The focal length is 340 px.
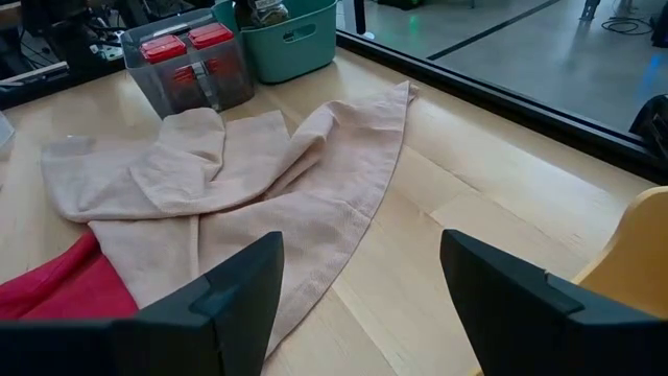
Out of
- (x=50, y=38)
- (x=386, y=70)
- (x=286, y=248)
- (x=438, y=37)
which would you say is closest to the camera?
(x=286, y=248)

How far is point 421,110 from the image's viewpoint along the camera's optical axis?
379mm

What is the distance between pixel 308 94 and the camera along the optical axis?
17.97 inches

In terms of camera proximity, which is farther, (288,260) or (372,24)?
(372,24)

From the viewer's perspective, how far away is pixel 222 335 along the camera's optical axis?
60 mm

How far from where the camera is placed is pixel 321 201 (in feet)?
0.908

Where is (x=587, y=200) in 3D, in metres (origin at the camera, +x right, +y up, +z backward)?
(0.194, -0.009, -0.258)

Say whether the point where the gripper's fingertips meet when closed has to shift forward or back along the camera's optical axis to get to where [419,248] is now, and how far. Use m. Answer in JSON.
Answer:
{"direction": "forward", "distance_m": 0.141}

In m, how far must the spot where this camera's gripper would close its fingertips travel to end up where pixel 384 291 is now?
0.133

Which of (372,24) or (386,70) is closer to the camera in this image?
(386,70)

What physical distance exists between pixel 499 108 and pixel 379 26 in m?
3.223

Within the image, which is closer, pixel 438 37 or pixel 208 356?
pixel 208 356

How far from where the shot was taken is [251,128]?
1.328 ft

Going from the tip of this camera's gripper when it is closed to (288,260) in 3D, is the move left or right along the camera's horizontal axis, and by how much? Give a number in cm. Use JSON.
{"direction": "left", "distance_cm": 4.2}

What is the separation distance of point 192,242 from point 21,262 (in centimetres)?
16.7

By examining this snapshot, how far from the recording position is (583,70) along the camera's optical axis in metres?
2.136

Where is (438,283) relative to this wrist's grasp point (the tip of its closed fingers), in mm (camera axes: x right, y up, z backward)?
(60, -45, -119)

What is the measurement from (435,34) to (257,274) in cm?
322.5

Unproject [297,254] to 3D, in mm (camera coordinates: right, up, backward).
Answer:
(-25, -48, -250)

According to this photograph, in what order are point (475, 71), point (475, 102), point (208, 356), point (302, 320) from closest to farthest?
point (208, 356), point (302, 320), point (475, 102), point (475, 71)

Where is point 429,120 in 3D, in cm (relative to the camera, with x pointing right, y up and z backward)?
(10.3, 7.2, -36.2)

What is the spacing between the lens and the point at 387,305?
22.2cm

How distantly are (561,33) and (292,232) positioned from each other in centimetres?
313.1

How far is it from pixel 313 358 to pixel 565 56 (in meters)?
2.810

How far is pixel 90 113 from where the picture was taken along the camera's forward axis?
20.28 inches

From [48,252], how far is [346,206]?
26.7 centimetres

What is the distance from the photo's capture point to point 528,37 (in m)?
2.597
